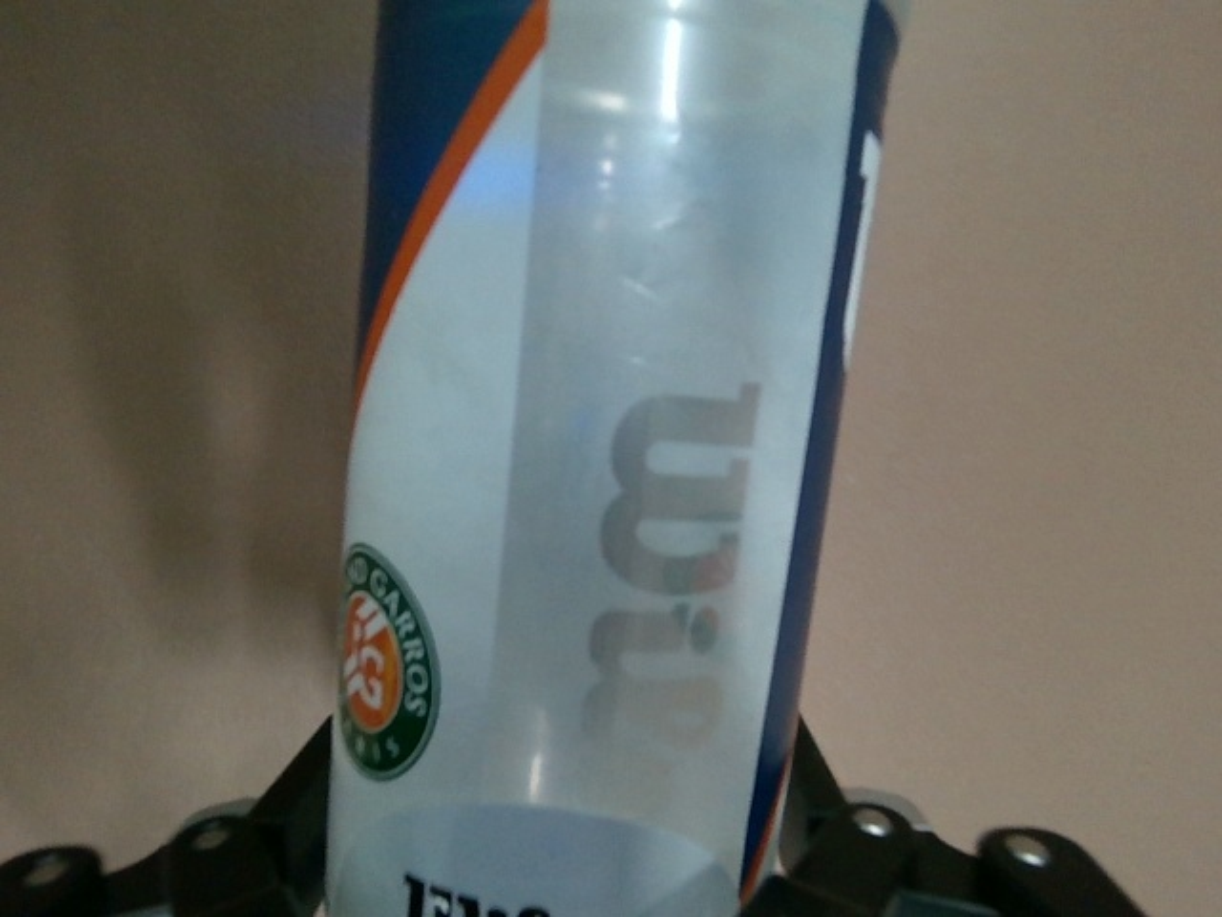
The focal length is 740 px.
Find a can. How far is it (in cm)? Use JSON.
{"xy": [621, 190], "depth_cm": 7.8}
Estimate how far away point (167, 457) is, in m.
0.153
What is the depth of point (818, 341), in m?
0.092
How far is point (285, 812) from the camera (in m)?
0.116
